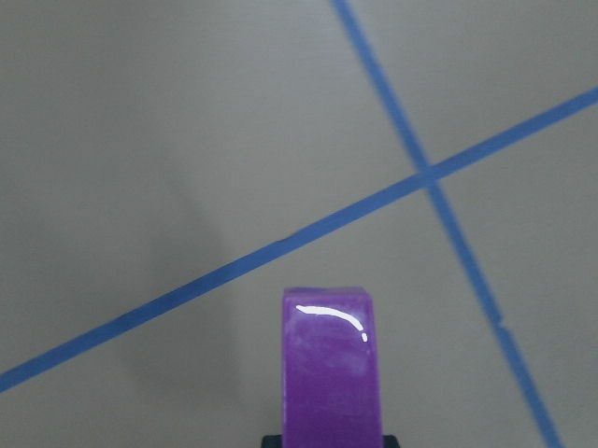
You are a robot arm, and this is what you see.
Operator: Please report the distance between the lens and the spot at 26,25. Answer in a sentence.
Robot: In camera coordinates, the spot at 26,25 has a depth of 27.9 centimeters.
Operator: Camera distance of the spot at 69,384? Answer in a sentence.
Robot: Measured from the camera, the spot at 69,384 is 25.9 centimeters away.
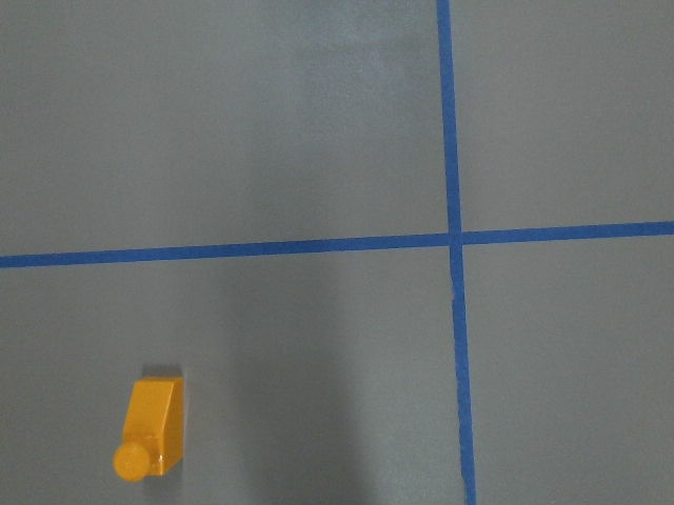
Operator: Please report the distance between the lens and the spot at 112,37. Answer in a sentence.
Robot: In camera coordinates, the spot at 112,37 has a depth of 39.9 centimeters.
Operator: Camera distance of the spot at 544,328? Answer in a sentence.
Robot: Measured from the camera, the spot at 544,328 is 36.5 centimeters away.
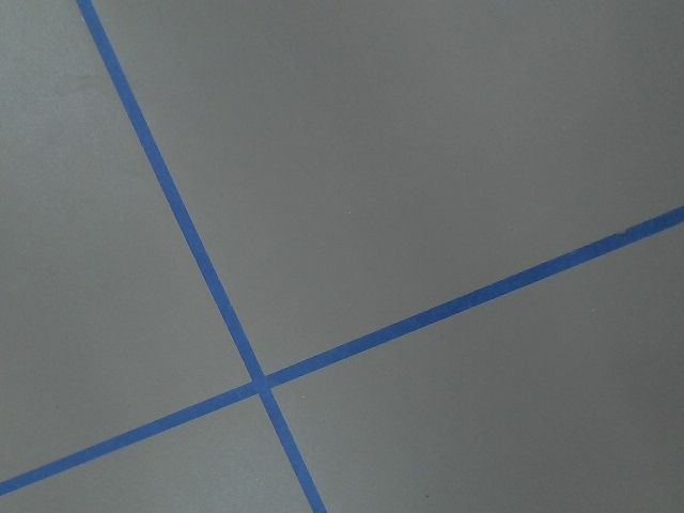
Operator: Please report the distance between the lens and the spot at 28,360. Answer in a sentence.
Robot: In camera coordinates, the spot at 28,360 has a depth of 38.6 centimeters.
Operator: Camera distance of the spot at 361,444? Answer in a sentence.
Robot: Measured from the camera, the spot at 361,444 is 36.4 centimeters away.
